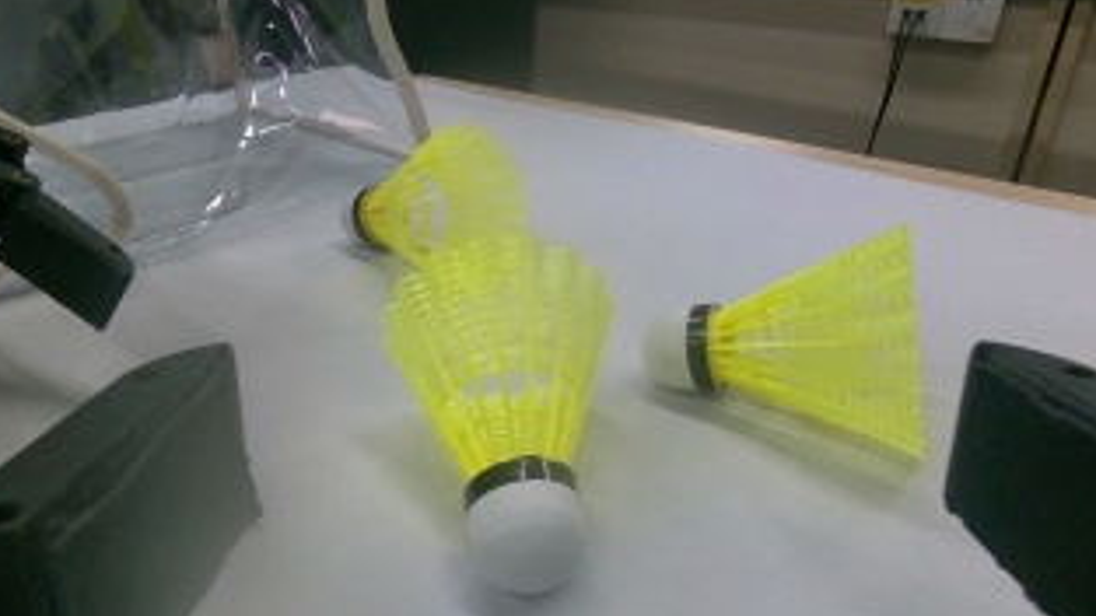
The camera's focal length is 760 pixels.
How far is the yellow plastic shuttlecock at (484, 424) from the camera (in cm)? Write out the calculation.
Physical size ≈ 7.9 cm
Endpoints: (469, 555), (508, 236)
Size in the image = √((508 − 469)² + (555 − 236)²) = 321 px
Depth = focal length × physical size / size in the image = 760 × 7.9 / 321 = 18.7 cm
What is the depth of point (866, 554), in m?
0.18
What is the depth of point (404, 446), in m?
0.22
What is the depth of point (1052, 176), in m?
1.24
